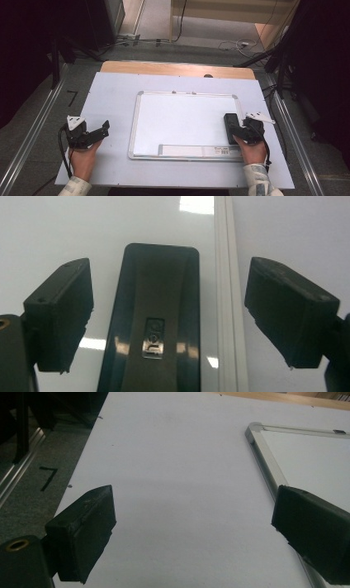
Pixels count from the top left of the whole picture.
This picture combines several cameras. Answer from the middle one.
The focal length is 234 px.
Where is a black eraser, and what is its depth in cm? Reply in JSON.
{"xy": [156, 323], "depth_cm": 12.9}
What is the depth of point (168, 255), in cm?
15.5
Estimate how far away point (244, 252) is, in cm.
20.7
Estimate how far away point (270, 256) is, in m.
0.20
